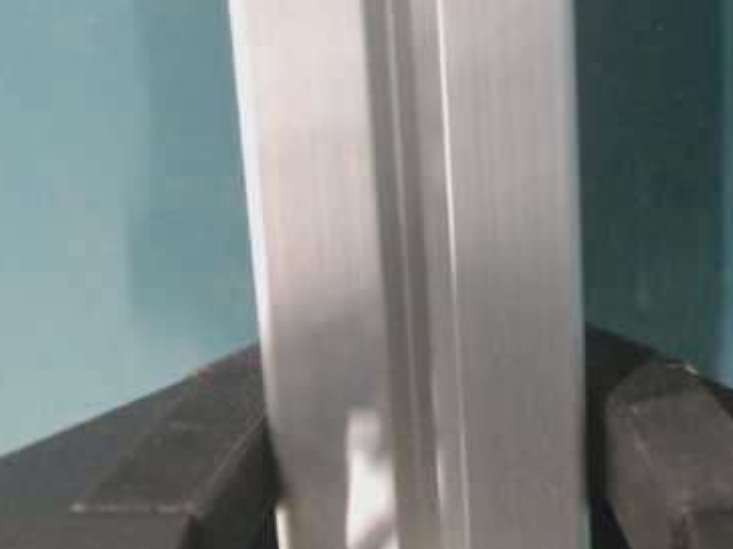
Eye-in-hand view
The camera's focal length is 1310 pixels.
| the rail located at <410, 251> depth (from camera) | 115 mm |
| range to the spot at <53, 23> | 166 mm |
| depth of the spot at <334, 521> | 116 mm |
| how much farther the spot at <192, 53> is than the spot at <564, 416> | 51 mm |
| range to the spot at <299, 49> | 109 mm |
